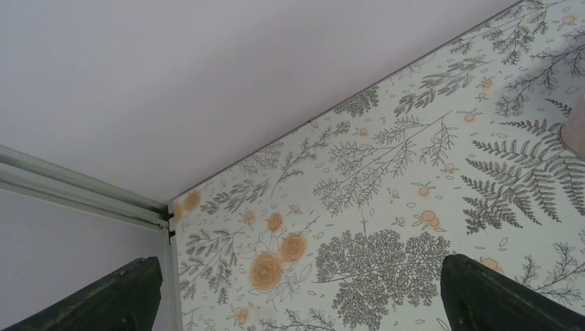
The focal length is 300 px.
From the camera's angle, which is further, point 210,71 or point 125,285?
point 210,71

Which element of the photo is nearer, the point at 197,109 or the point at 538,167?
the point at 538,167

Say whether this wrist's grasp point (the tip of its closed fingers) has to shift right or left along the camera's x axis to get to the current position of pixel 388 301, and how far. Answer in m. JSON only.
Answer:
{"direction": "right", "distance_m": 0.082}

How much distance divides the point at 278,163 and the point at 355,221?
12.5cm

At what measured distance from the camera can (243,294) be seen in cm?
32.7

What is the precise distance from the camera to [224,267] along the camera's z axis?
0.352 meters

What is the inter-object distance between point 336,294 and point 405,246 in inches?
3.12

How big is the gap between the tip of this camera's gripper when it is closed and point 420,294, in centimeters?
20.6

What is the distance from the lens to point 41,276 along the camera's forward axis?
0.293m

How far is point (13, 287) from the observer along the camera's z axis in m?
0.271

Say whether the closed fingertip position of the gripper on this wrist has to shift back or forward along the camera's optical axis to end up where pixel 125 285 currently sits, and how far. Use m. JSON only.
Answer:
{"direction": "back", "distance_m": 0.018}

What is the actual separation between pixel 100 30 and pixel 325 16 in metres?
0.198

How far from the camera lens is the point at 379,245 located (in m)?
0.285

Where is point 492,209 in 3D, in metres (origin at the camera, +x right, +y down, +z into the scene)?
(0.171, 0.039, 0.255)

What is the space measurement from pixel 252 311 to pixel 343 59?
293 millimetres

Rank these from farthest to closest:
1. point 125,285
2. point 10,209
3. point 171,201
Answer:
point 171,201 → point 10,209 → point 125,285

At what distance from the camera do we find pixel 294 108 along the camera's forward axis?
1.243ft

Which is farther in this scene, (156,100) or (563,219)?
(156,100)

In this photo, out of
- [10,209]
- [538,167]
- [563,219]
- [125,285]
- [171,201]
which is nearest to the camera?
[125,285]

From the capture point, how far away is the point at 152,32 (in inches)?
10.12

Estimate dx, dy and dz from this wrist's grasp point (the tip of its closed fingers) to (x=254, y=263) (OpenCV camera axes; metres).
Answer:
(-0.046, 0.077, 0.242)

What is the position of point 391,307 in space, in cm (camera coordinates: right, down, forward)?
(8.5, 12.5, 25.9)

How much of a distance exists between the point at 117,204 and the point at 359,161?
32.3 centimetres

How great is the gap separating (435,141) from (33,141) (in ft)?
1.367

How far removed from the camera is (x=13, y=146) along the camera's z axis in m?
0.308

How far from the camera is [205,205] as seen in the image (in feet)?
1.330

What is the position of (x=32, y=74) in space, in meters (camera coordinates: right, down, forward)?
(-0.226, -0.078, 0.255)
